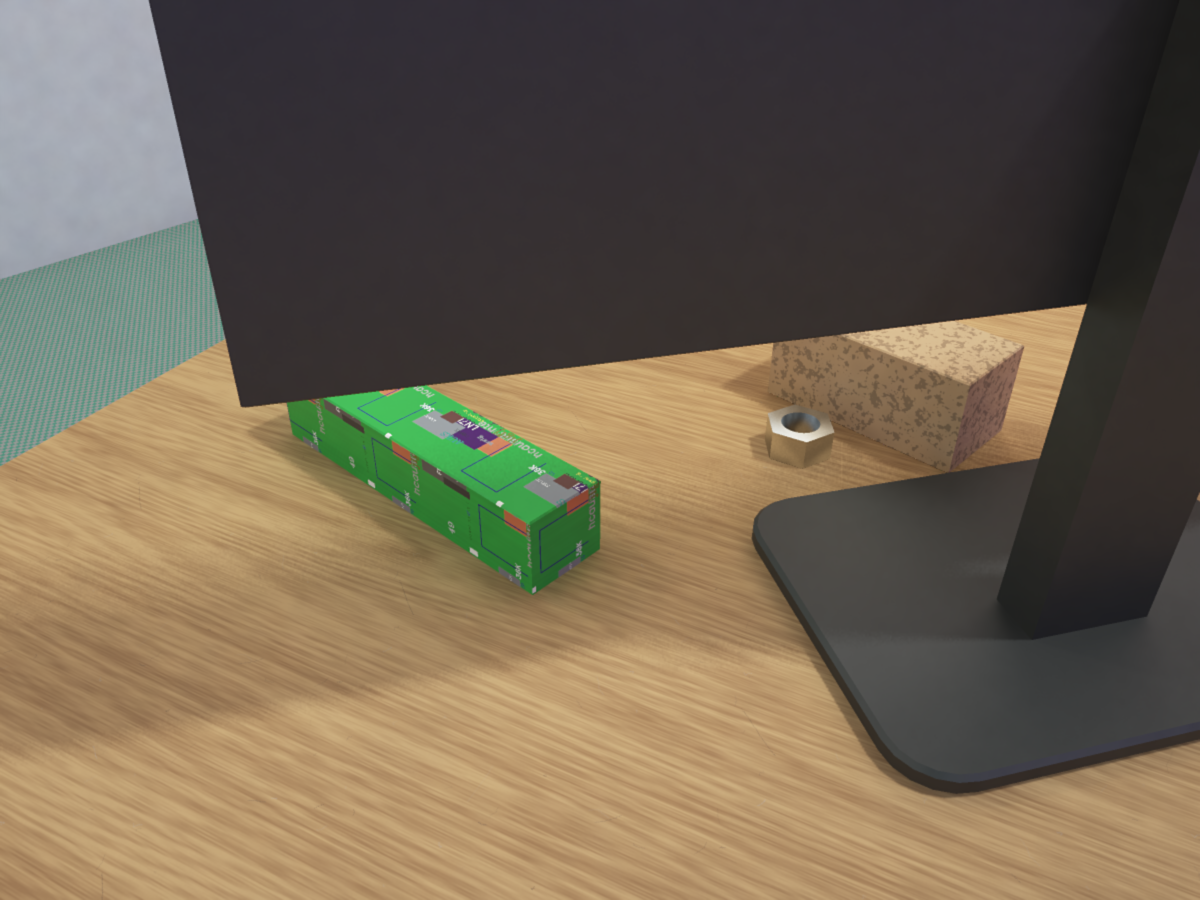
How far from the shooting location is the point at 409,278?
0.281 meters

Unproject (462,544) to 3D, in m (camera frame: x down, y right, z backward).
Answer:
(0.044, -0.064, -0.464)

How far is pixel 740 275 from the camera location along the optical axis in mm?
308

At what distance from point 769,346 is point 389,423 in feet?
0.867

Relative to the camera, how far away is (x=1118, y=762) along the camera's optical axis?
36.8 centimetres

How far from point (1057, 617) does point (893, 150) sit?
0.691ft

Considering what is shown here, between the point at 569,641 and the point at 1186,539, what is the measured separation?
28.8 centimetres

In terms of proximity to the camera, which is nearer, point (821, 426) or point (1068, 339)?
point (821, 426)

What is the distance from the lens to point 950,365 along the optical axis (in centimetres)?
50.4

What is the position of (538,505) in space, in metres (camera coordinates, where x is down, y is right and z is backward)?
(0.024, -0.026, -0.427)

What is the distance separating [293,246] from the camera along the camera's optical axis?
0.268 meters

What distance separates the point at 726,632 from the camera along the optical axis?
422mm

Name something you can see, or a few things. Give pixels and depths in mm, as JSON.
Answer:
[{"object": "nut", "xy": [799, 436], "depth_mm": 517}]

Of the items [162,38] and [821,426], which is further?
[821,426]

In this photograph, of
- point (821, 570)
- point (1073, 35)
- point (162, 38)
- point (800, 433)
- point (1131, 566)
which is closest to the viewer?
point (162, 38)

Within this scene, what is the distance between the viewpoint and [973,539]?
459mm

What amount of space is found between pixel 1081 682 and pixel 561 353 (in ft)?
0.802

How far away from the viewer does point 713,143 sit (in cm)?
28.3
